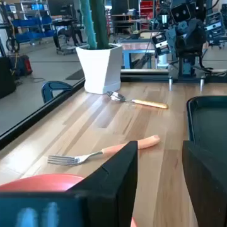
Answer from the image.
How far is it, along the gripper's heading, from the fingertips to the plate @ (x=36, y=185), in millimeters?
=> 132 millimeters.
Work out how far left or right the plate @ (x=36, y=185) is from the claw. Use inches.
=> Left 6.2 inches.
